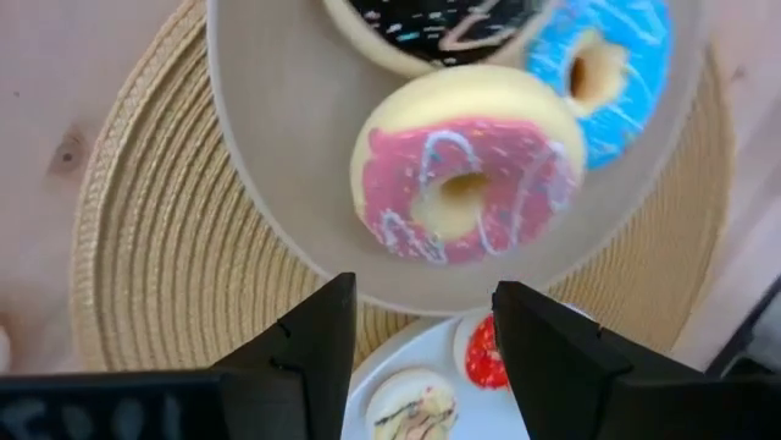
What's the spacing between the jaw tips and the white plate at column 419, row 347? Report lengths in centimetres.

9.2 cm

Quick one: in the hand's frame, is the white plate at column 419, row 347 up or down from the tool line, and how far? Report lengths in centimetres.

Down by 6.7 cm

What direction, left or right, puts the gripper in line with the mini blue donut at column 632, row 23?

Right

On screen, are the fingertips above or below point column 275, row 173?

Below

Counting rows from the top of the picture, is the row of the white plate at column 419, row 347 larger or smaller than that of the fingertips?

Larger

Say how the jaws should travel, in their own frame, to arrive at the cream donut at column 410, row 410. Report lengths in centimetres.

Left by 0.2 cm, down by 10.1 cm and forward by 5.9 cm

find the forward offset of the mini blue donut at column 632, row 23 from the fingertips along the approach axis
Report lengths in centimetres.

6.9 cm

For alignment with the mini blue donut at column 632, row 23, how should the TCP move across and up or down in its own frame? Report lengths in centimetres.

Right by 8.0 cm and up by 7.6 cm

